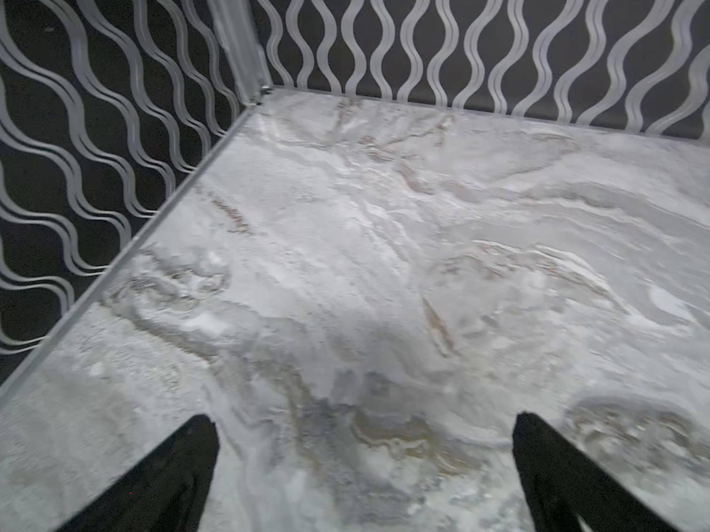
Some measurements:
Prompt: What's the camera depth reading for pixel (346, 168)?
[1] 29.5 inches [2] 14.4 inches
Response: 2

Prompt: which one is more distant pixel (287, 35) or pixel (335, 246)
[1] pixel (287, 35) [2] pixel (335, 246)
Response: 1

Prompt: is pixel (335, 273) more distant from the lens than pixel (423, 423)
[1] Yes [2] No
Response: 1

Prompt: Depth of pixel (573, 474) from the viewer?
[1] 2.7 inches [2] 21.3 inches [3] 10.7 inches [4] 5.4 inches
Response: 1

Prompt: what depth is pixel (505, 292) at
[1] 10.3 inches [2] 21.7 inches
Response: 1

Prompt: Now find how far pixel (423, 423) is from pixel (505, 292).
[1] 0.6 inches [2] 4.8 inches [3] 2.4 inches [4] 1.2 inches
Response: 2

